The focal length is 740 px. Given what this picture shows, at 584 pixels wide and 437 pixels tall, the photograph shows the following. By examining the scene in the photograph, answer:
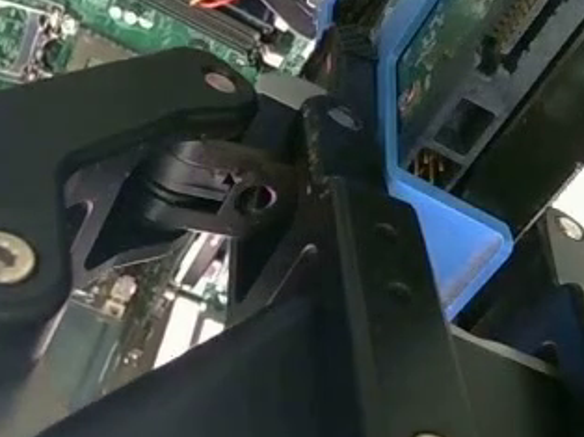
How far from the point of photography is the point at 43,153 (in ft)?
0.27

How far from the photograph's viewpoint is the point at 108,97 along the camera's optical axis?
0.09m

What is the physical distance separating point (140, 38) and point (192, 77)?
29.7 cm

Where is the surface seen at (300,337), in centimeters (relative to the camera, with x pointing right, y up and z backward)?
(0.1, -1.2, -8.0)

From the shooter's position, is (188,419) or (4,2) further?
(4,2)

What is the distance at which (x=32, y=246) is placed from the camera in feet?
0.23

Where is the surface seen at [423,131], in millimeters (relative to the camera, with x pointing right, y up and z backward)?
(22, 15, -121)

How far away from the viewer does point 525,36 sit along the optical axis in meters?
0.11

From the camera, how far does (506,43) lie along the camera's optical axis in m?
0.11

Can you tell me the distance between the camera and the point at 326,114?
0.377 feet

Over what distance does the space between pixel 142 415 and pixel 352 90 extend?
76mm

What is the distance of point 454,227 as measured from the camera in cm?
11.3

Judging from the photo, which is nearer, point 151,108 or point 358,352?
point 358,352

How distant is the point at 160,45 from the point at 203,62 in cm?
29.0

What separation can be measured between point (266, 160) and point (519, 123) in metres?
0.04

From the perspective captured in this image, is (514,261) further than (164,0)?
No

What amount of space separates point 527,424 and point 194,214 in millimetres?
51

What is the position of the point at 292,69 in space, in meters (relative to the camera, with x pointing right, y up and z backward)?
(0.001, 0.079, -0.389)

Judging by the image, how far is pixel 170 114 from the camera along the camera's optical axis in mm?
97

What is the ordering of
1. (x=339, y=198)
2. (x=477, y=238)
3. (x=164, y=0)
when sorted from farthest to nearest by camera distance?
(x=164, y=0) > (x=477, y=238) > (x=339, y=198)

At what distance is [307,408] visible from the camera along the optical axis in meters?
0.07

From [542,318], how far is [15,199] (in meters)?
0.07

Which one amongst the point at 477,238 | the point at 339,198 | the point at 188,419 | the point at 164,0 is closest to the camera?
the point at 188,419
